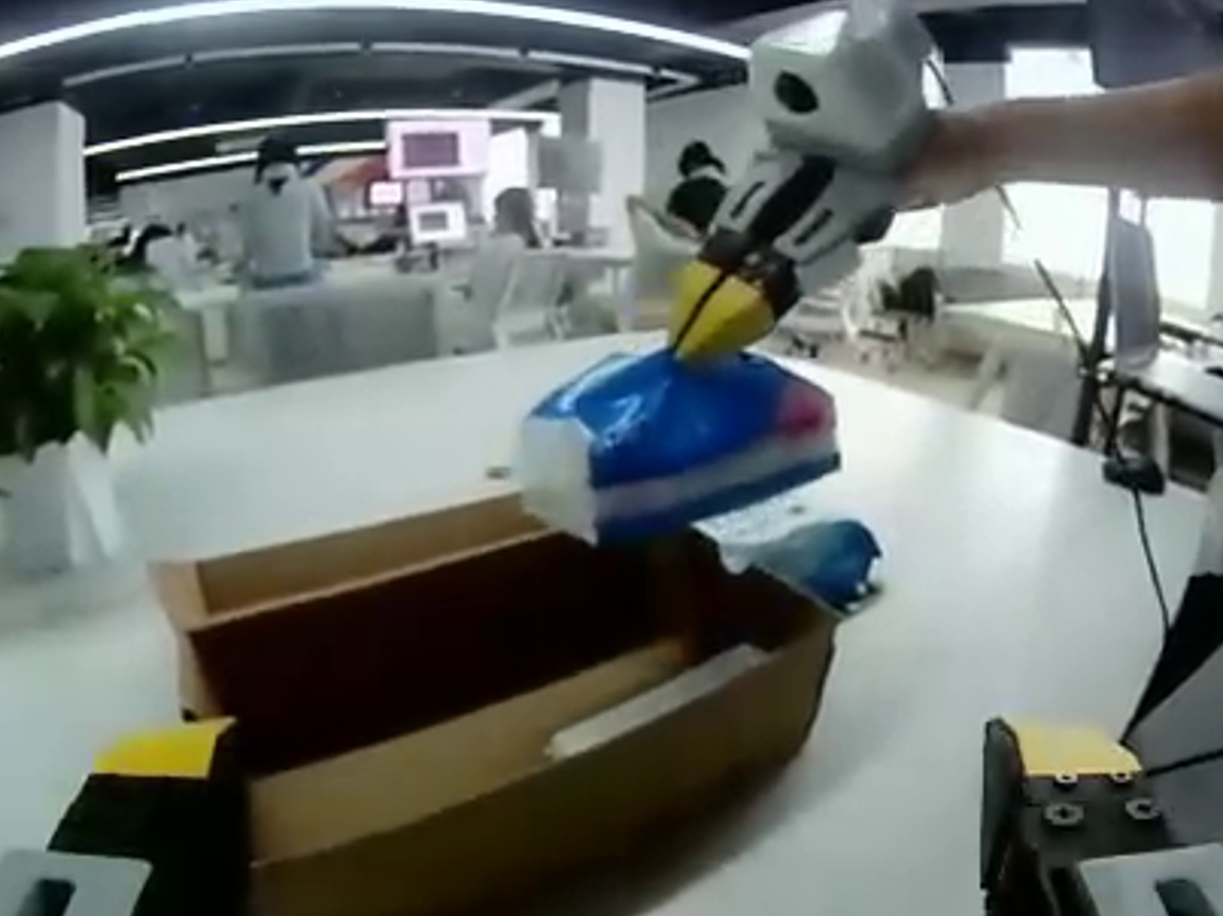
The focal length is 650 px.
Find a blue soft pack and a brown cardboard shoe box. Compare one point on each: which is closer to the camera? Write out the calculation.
Blue soft pack: pixel (650, 447), depth ≈ 25.5 cm
Brown cardboard shoe box: pixel (402, 662), depth ≈ 33.1 cm
Comparison: 25.5 < 33.1
Closer: blue soft pack
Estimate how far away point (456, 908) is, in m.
0.209
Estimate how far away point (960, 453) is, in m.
0.728
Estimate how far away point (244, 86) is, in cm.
476.6
